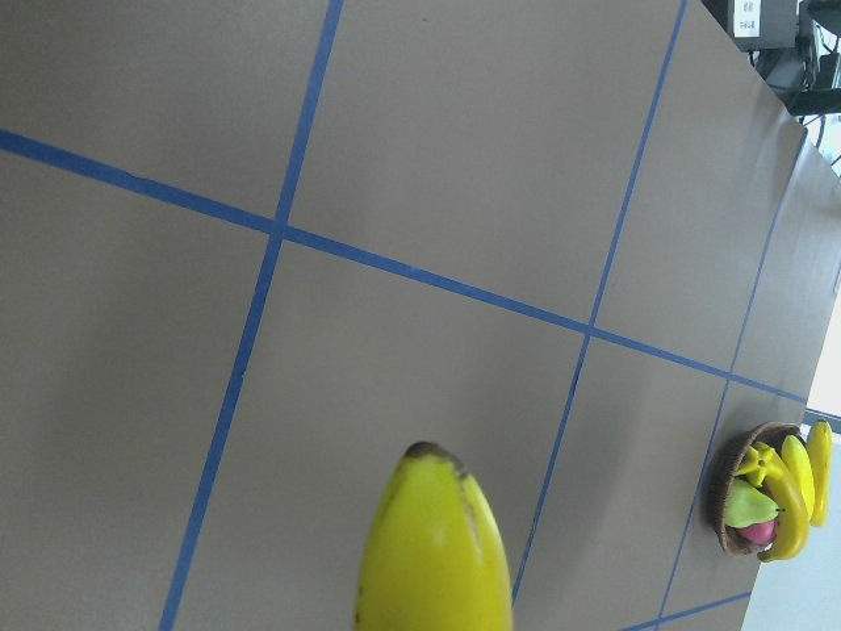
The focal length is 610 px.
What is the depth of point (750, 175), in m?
0.852
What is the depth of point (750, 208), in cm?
87.1
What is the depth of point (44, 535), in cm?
35.9
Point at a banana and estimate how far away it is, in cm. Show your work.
Pixel: (434, 572)
Edges: (368, 537), (500, 537)
Size in pixels = 500 - 368 = 132 px
Real size ≈ 3.0 cm
Depth = focal length × real size / size in pixels = 610 × 3.0 / 132 = 13.9 cm
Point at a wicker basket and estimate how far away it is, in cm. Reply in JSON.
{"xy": [772, 434], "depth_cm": 104.2}
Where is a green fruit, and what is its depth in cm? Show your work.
Pixel: (749, 506)
Edges: (727, 500), (777, 515)
Size in pixels = √((777 - 727)² + (515 - 500)²) = 52 px
Real size ≈ 8.5 cm
Depth = focal length × real size / size in pixels = 610 × 8.5 / 52 = 99.7 cm
